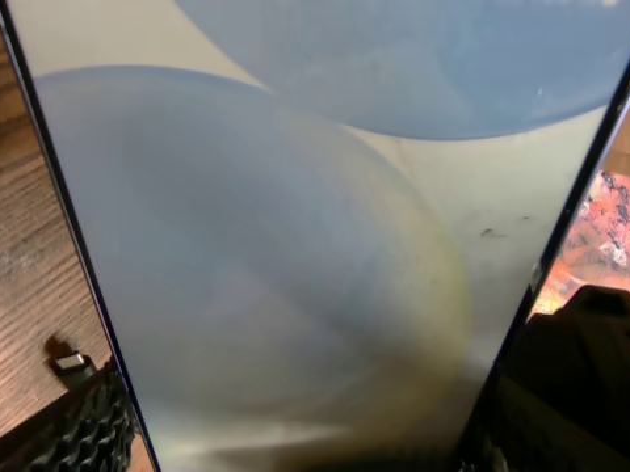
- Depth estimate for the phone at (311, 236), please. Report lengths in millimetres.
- Approx. 66 mm
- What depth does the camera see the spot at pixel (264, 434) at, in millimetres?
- Approx. 93 mm
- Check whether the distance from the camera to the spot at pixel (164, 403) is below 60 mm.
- Nope
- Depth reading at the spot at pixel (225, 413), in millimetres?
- Approx. 89 mm
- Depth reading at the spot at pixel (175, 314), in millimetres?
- Approx. 75 mm
